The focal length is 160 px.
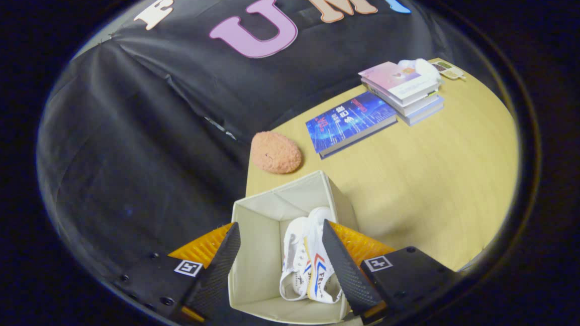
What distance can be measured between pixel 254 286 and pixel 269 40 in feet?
2.817

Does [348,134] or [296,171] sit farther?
[296,171]

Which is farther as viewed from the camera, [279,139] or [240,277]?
[279,139]

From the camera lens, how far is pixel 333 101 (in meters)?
0.626

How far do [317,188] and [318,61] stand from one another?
62.4 centimetres

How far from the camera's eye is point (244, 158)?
0.838 m

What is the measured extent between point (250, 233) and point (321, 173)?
19.2cm

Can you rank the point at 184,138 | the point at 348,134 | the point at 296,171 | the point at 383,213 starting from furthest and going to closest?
the point at 184,138, the point at 296,171, the point at 348,134, the point at 383,213

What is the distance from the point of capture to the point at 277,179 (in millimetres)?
511

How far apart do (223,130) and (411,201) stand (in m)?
0.821

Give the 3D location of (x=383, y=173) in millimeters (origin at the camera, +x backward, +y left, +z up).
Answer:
(-338, -216, -26)

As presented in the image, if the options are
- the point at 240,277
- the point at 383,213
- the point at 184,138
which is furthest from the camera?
the point at 184,138

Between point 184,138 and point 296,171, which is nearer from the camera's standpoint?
point 296,171

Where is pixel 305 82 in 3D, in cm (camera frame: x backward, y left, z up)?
(-64.7, -7.2, 41.0)

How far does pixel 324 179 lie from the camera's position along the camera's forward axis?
222 mm

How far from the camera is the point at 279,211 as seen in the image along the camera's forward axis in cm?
33.3

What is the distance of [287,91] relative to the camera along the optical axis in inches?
26.61

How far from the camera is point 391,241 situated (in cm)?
23.6

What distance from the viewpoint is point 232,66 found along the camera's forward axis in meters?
0.544

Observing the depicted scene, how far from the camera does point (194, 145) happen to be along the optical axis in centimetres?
60.0

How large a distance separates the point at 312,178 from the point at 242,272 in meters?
0.223

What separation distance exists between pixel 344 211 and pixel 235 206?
7.56 inches

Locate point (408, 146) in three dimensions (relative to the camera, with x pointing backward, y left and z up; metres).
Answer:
(-0.333, -0.298, 0.048)
